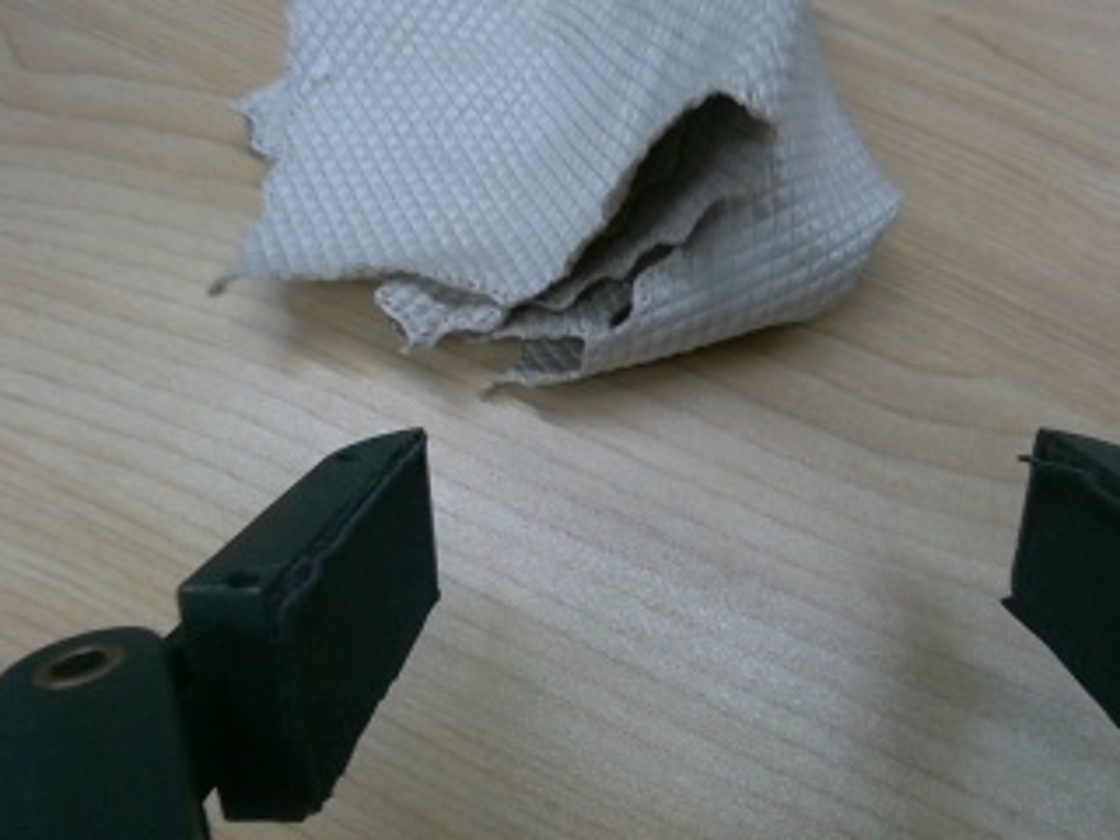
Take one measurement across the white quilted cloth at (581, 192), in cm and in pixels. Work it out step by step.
Physical size ≈ 11.4 cm
Edges: (264, 192), (894, 192)
Apparent size = 894 − 264 = 630 px
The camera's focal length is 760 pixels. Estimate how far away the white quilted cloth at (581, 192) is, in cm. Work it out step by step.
Depth = focal length × physical size / apparent size = 760 × 11.4 / 630 = 13.8 cm
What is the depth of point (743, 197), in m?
0.120
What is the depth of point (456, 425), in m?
0.132
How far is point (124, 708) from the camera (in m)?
0.053
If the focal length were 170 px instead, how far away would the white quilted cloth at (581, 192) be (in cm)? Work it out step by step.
Depth = focal length × physical size / apparent size = 170 × 11.4 / 630 = 3.1 cm
